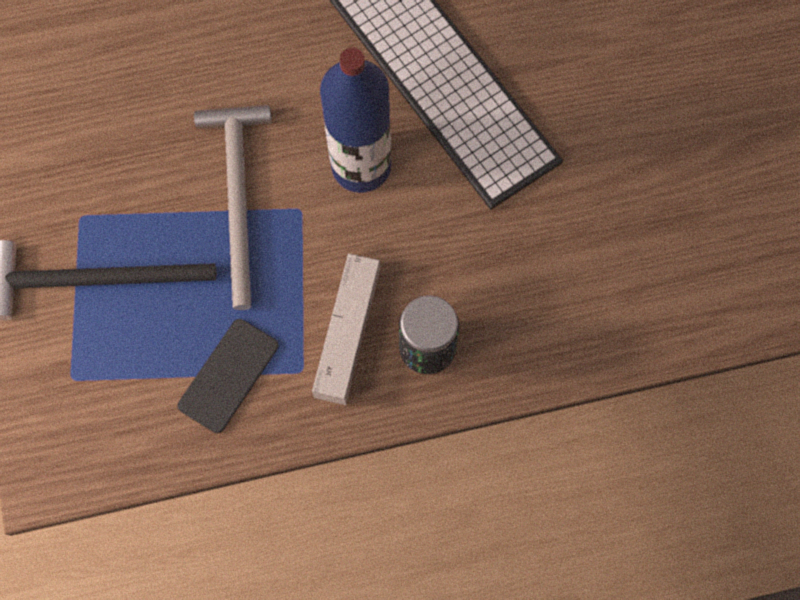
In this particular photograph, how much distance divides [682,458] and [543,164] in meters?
1.023

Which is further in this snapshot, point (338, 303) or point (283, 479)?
point (283, 479)

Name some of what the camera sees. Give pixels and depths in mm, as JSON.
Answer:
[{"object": "phone", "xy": [228, 376], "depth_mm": 1562}, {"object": "keyboard", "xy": [453, 94], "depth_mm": 1681}]

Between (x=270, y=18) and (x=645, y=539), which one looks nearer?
(x=270, y=18)

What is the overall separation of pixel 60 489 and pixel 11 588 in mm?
958

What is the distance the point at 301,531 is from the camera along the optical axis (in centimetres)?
238.3

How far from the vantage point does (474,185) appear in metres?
1.642

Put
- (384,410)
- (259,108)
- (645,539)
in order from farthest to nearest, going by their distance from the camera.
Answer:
(645,539)
(259,108)
(384,410)

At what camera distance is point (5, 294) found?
158.2 cm

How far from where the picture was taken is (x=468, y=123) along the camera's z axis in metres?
1.666

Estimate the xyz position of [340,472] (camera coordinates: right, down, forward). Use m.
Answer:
(-0.126, 0.366, 2.420)

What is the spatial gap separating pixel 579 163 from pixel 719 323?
1.002 feet

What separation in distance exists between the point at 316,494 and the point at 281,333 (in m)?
0.894

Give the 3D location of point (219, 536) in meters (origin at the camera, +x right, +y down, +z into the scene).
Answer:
(-0.377, 0.494, 2.380)

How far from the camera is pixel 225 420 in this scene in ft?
5.066

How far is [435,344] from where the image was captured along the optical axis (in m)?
1.452

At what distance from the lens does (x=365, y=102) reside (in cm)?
141.5

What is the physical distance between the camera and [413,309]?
57.72 inches
